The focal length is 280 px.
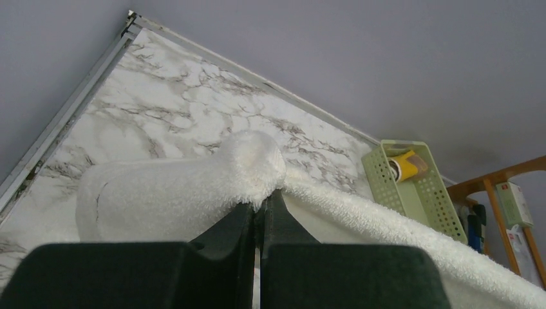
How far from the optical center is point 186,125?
1.838 ft

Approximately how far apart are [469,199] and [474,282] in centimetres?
89.4

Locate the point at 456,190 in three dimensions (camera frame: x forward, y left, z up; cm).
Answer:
(81.3, -53.2, -9.5)

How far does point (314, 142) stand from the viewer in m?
0.713

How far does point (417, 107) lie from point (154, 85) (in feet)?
2.053

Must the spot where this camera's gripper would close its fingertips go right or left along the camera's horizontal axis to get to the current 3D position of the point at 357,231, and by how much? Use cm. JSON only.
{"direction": "right", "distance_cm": 4.7}

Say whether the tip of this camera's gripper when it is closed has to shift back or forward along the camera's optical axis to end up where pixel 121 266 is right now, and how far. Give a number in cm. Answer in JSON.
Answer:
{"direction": "back", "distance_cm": 11.7}

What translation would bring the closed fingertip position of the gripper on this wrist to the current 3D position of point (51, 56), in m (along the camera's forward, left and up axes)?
(0.251, 0.318, 0.165)

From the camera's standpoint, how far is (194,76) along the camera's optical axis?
0.617m

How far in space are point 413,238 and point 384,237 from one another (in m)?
0.013

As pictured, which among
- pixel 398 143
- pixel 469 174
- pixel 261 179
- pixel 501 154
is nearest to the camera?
pixel 261 179

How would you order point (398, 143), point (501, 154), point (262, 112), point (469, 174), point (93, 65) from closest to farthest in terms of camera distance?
point (93, 65)
point (262, 112)
point (398, 143)
point (501, 154)
point (469, 174)

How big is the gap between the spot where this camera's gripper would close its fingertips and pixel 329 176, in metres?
0.560

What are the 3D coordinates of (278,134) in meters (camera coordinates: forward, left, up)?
(0.666, -0.007, 0.055)

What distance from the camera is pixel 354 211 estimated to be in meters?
0.138

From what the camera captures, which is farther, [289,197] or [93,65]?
[93,65]

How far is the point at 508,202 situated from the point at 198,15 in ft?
2.935

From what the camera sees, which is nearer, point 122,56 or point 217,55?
point 122,56

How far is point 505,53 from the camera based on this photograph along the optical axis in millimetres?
548

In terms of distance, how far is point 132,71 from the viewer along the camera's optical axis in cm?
54.8

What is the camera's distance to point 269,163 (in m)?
0.143

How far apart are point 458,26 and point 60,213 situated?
0.748 m

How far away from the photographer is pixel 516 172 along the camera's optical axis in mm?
692

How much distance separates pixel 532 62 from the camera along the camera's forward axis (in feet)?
1.816

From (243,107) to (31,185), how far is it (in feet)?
1.329

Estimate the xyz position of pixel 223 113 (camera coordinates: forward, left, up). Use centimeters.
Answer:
(61.4, 11.4, 9.8)

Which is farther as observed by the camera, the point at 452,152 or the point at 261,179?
the point at 452,152
